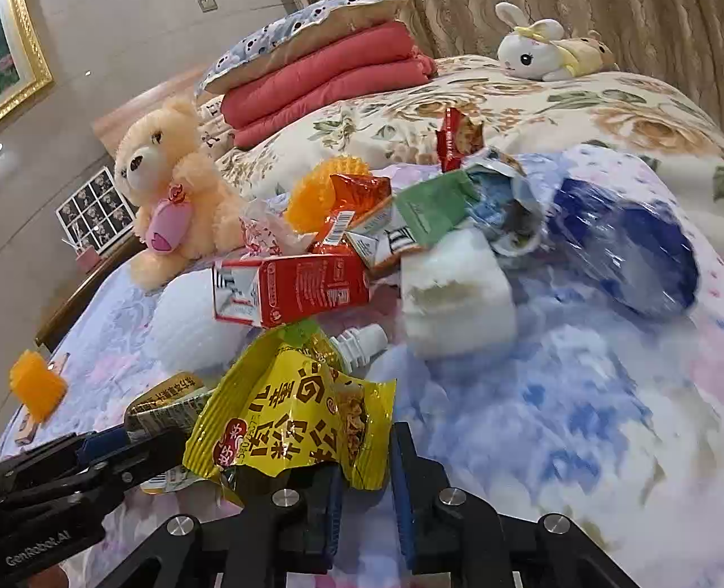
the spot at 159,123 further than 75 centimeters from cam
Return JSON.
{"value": false}

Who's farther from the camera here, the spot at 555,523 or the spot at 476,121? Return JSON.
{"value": "spot at 476,121"}

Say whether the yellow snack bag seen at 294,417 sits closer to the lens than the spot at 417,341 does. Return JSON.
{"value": true}

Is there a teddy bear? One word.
Yes

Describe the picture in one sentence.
Black gripper jaws are near a pile of snack wrappers, packaging and other small items on a bed with floral bedding, with stuffed toys and folded bedding behind.

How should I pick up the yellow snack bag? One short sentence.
Pinch it gently by an edge and keep it level so nothing spills.

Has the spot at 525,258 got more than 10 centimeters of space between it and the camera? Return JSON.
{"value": true}

